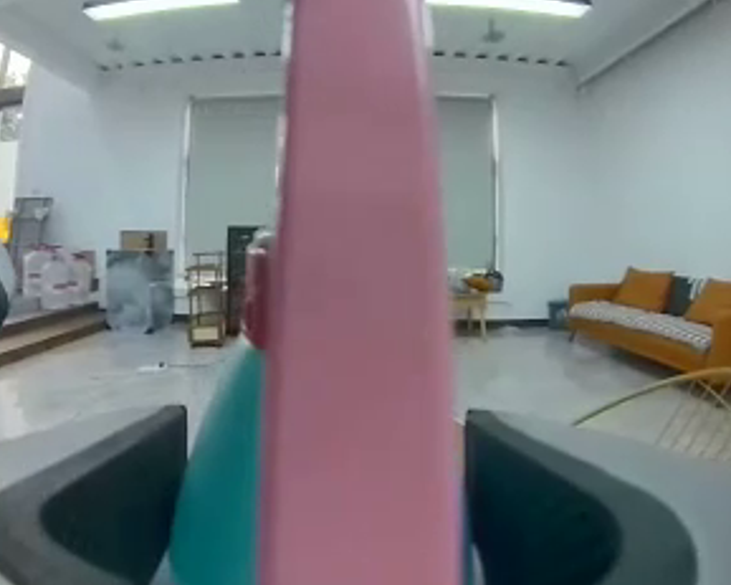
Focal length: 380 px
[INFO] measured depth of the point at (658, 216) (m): 2.88
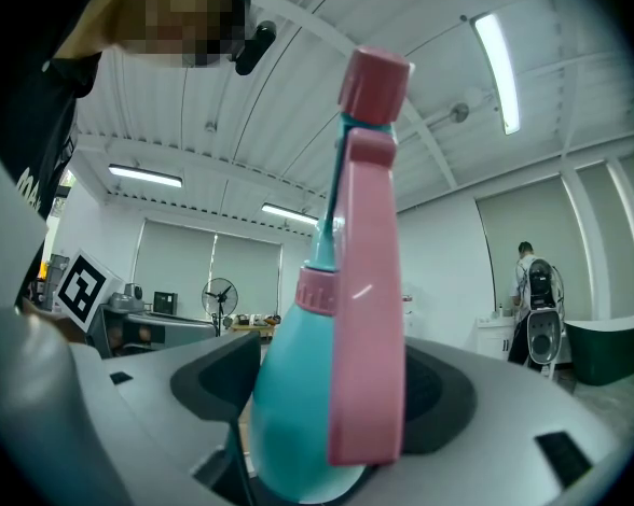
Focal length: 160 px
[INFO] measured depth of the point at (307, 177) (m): 2.32
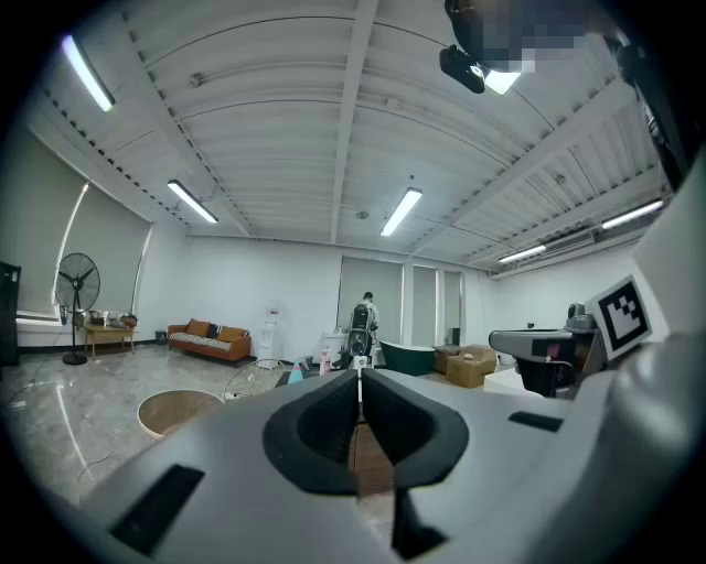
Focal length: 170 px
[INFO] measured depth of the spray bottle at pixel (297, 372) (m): 0.75
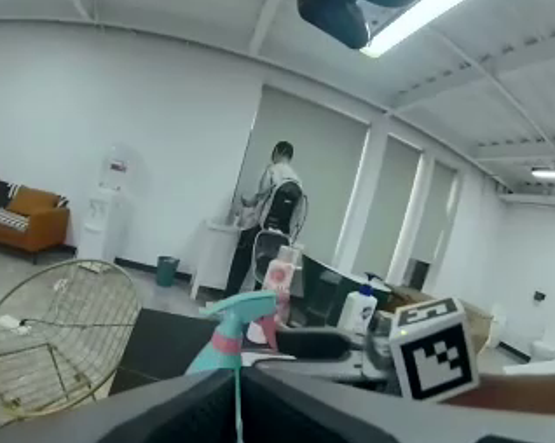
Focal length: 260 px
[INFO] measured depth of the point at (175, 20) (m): 2.32
